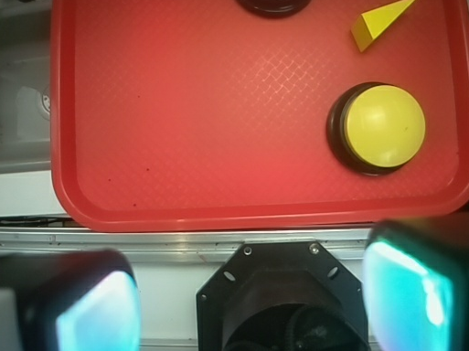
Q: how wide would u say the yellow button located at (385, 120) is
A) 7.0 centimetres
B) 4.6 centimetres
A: A)
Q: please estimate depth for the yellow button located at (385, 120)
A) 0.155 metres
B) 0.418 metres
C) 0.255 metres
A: C)
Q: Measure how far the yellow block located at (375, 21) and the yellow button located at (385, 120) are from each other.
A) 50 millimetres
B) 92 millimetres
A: B)
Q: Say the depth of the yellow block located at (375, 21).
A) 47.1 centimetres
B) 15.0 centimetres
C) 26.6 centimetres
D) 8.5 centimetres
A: C)
